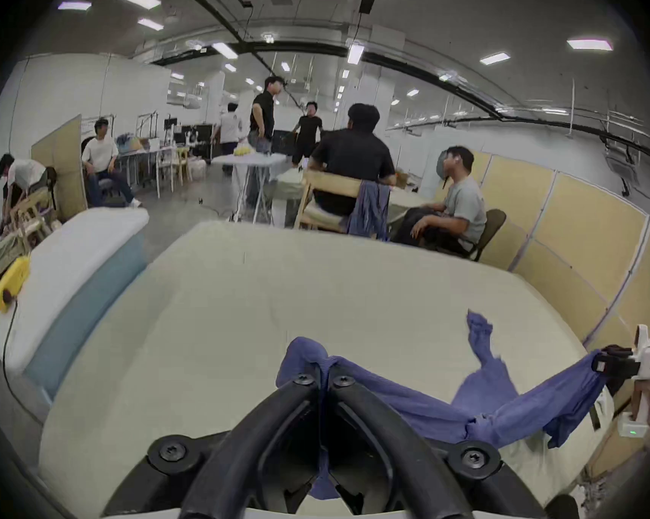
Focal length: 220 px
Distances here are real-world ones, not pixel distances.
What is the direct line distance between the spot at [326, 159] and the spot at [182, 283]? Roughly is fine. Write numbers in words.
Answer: one hundred nine centimetres
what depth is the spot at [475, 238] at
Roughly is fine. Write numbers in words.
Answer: one hundred thirty-one centimetres
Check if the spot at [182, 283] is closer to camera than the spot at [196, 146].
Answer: yes
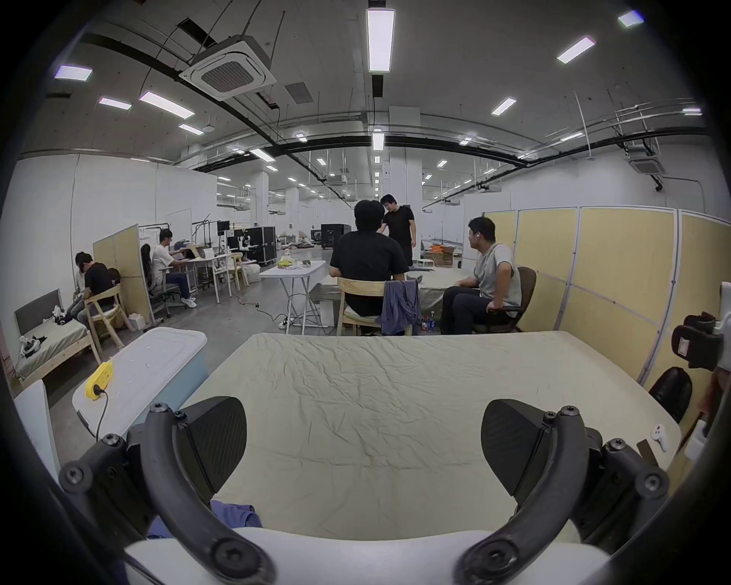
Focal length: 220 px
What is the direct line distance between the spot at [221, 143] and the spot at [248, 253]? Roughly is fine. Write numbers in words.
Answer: four hundred five centimetres
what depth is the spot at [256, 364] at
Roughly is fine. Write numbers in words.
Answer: eighty-three centimetres
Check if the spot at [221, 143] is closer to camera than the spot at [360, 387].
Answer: no
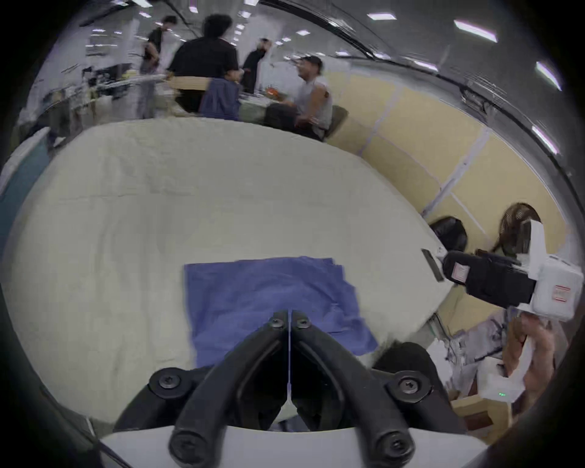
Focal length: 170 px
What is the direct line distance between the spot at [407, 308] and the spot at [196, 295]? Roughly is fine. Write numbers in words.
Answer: forty-nine centimetres
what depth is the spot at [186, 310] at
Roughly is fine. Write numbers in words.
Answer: twenty-one centimetres
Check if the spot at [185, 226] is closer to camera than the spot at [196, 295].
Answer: no
